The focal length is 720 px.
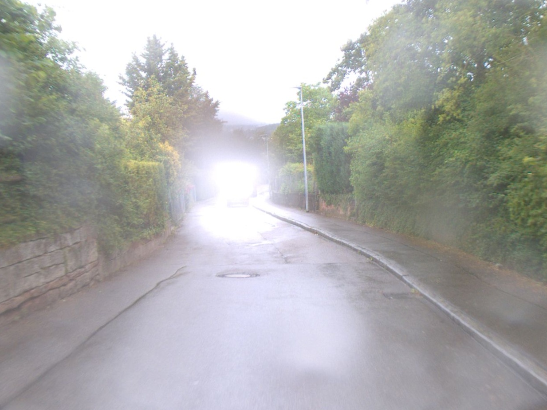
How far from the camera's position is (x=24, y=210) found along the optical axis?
912 cm

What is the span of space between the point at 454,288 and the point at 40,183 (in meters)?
5.82

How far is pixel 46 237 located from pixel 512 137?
22.7 ft

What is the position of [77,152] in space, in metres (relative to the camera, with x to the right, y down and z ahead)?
(-2.79, -0.72, 10.40)

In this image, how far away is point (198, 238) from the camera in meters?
24.3

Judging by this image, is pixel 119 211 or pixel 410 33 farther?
pixel 119 211

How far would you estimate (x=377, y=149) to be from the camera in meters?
19.7

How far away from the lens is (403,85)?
1372 centimetres

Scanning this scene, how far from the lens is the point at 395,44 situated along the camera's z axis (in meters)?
13.4

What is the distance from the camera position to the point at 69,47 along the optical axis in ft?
36.5

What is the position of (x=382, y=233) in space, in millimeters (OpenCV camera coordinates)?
(3006, 758, 19654)

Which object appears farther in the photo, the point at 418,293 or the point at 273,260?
the point at 273,260

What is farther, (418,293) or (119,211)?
(119,211)

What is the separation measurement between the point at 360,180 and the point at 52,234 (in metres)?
14.6

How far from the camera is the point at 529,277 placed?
10.1m

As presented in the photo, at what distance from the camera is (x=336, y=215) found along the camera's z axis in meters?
29.4

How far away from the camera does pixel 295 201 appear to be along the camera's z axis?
43.6 meters

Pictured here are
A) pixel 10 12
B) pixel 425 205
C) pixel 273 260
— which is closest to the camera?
pixel 10 12

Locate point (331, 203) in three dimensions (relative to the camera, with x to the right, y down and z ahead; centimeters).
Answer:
(246, -7, 3006)

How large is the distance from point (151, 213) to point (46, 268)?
828 cm

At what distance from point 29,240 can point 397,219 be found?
40.8 feet

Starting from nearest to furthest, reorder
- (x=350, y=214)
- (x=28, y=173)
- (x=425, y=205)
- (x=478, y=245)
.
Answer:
1. (x=28, y=173)
2. (x=478, y=245)
3. (x=425, y=205)
4. (x=350, y=214)

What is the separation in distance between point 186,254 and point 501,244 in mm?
8499
